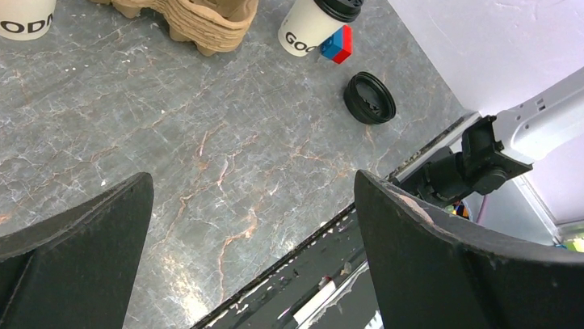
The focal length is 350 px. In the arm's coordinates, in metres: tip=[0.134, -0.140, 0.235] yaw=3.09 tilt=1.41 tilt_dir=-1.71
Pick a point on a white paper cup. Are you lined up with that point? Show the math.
White paper cup: pixel (325, 7)
Spot straight below the gripper: (142, 262)
Gap right in the image: about 0.172 m
Gap up in the image: about 0.318 m
Image right, in the arm's axes = (cos(yaw), sin(yaw)) = (cos(3.09), sin(3.09)) = (-0.999, 0.052)
Image up, in the arm's axes = (-sin(yaw), cos(yaw)) = (-0.052, -0.999)
Move = gap right * image right + gap up * image up = 0.172 * (-0.999, 0.052) + 0.318 * (-0.052, -0.999) = (-0.188, -0.309) m
New position = tip + move = (0.134, -0.140) + (-0.188, -0.309) = (-0.054, -0.449) m
Distance to move = sqrt((-0.188)^2 + (-0.309)^2) = 0.362 m
Lined up (within 0.02 m)? 0.362 >= 0.02, so no
